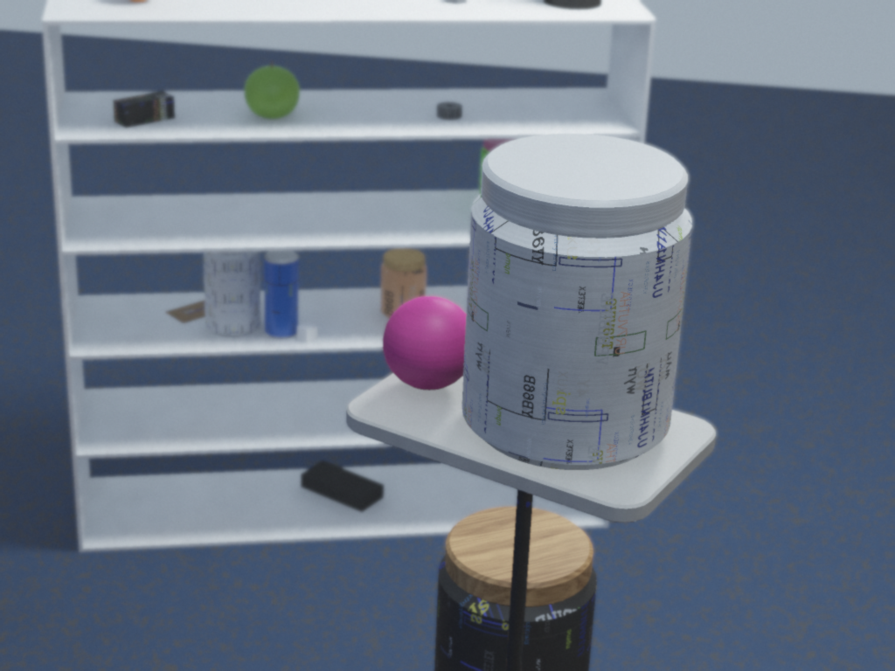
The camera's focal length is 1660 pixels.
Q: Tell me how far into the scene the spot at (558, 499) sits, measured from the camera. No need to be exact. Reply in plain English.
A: The spot at (558, 499) sits about 64 cm away.
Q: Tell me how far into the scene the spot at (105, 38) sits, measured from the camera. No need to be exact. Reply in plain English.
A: The spot at (105, 38) sits about 530 cm away.
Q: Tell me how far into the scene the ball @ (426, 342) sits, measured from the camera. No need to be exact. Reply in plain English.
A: The ball @ (426, 342) sits about 68 cm away.
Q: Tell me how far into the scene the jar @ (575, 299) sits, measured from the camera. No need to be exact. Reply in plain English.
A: The jar @ (575, 299) sits about 61 cm away.
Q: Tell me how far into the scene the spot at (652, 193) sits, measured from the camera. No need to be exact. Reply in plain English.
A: The spot at (652, 193) sits about 61 cm away.
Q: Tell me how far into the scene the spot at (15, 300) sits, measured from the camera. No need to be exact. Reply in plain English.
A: The spot at (15, 300) sits about 350 cm away.
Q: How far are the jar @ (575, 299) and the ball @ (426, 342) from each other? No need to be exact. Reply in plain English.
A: I'd say 9 cm.
